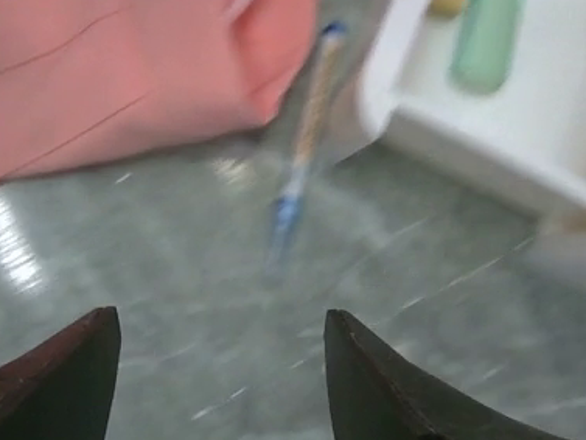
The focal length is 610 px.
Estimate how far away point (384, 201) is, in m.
0.321
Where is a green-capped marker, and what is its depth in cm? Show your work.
Pixel: (485, 41)
Edge pixels: (468, 1), (519, 13)
Span in the image = √((519 - 468)² + (13 - 1)²) = 52 px
Actual span ≈ 2.8 cm
Distance from the camera = focal length · actual span / span in the image = 610 · 2.8 / 52 = 32.8 cm
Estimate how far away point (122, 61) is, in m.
0.264
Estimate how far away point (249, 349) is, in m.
0.315
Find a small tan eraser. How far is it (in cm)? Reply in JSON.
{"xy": [448, 2], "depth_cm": 30.8}
